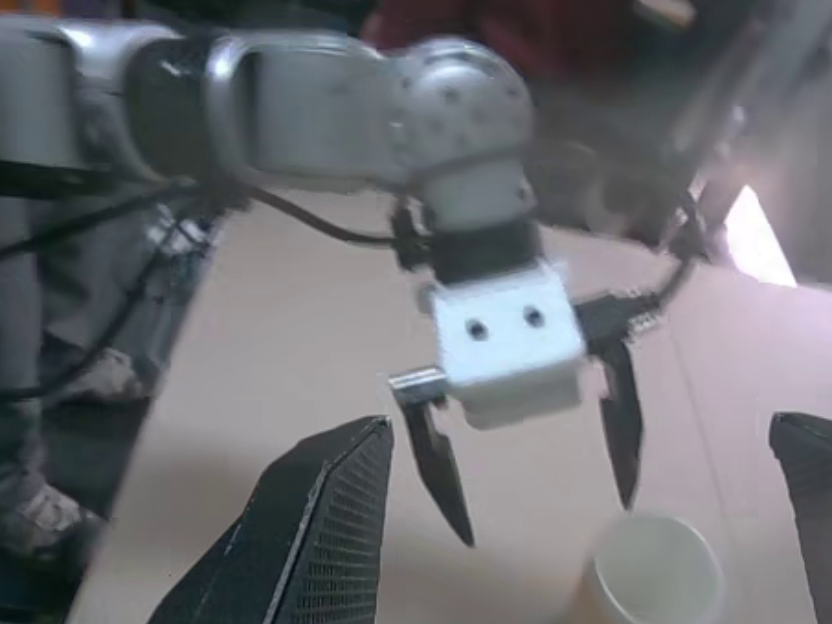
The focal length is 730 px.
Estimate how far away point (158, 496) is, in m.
0.42
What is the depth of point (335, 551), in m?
0.08
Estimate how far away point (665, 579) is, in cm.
41.7
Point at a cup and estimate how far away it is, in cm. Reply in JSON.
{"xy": [647, 599], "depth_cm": 43.0}
